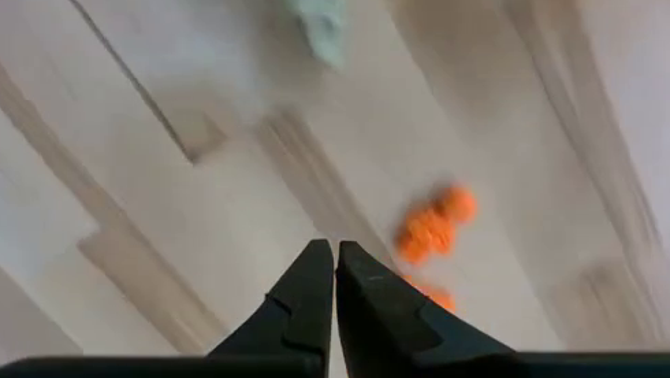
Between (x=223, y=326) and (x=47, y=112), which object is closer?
(x=47, y=112)

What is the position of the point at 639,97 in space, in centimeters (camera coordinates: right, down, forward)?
(11.4, -3.4, 17.6)

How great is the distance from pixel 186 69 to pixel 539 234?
0.501 feet

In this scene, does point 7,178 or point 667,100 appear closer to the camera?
point 7,178

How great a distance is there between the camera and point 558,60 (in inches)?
6.57

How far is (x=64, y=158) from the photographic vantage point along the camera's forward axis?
0.503ft

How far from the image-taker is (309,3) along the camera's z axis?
0.132 m

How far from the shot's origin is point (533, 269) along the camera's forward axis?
194 mm

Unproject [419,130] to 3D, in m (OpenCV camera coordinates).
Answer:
(0.031, -0.022, 0.168)

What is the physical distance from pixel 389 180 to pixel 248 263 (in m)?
0.065

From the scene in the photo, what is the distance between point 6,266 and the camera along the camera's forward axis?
163mm

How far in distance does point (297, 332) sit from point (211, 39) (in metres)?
0.117

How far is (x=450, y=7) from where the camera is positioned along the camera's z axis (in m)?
0.156

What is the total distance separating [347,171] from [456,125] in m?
0.044

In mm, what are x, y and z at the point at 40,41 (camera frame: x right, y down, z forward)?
(-99, -49, 141)

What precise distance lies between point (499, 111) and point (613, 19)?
4.9 cm

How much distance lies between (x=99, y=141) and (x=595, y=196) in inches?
7.61

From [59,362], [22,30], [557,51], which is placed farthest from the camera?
[557,51]

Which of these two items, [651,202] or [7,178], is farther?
[651,202]

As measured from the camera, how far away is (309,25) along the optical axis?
13.5 cm

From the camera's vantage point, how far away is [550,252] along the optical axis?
0.192m

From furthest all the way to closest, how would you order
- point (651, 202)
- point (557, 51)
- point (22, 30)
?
point (651, 202) > point (557, 51) > point (22, 30)

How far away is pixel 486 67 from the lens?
164mm
